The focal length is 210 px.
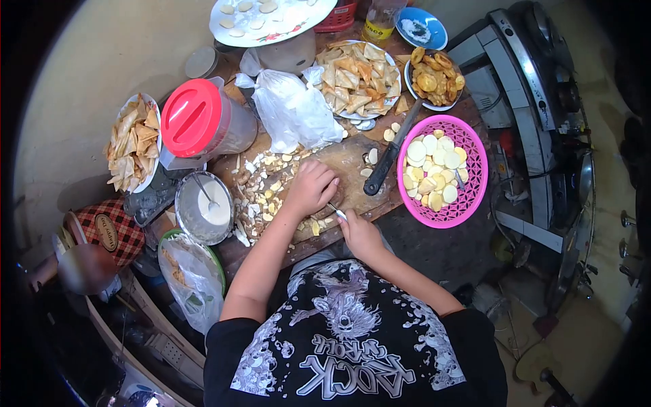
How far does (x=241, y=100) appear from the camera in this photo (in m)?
0.45

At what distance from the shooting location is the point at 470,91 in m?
1.14

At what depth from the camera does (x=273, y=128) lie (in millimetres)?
405

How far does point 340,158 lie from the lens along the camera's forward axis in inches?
18.98

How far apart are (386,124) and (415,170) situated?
136 millimetres

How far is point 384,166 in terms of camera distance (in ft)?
1.21

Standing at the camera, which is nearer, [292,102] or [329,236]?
[292,102]

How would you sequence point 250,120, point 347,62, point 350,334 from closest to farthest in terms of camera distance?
1. point 350,334
2. point 347,62
3. point 250,120

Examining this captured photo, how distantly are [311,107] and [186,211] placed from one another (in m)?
0.40

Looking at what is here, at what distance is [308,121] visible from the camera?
15.94 inches

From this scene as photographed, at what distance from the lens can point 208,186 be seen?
0.48m

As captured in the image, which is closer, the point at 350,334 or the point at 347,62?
the point at 350,334

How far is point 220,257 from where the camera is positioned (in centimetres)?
53.0

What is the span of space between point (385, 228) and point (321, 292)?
110.3cm

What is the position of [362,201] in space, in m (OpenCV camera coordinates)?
(0.068, -0.007, 0.504)

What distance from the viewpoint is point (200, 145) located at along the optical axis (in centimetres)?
26.0

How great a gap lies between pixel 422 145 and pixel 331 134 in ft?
0.75

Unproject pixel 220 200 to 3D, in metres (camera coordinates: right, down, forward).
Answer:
(-0.307, -0.012, 0.503)

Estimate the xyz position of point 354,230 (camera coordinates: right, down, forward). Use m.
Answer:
(0.044, 0.055, 0.437)

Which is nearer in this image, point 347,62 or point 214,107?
point 214,107

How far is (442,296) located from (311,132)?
1.422ft

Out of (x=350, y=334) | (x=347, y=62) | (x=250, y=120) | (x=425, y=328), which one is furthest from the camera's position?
(x=250, y=120)

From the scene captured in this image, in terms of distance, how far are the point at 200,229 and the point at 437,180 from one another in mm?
626
